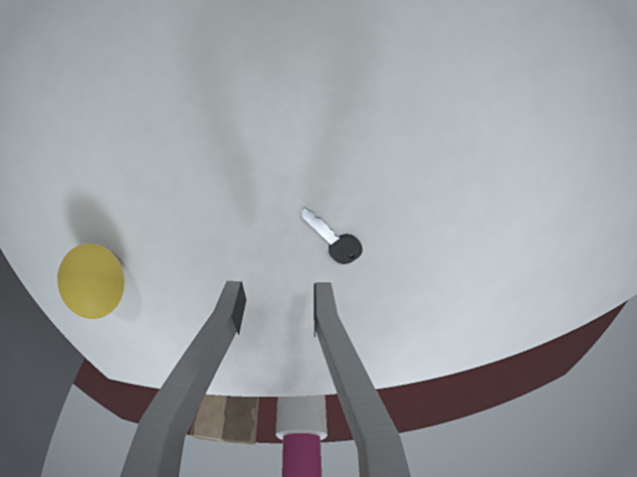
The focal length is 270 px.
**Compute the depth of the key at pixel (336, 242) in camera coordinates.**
16.7cm

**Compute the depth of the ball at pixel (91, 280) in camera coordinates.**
13.1cm

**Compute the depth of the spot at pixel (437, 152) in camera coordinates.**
13.8cm

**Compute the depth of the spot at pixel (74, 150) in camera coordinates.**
12.1cm

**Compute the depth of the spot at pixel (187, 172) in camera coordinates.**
13.9cm

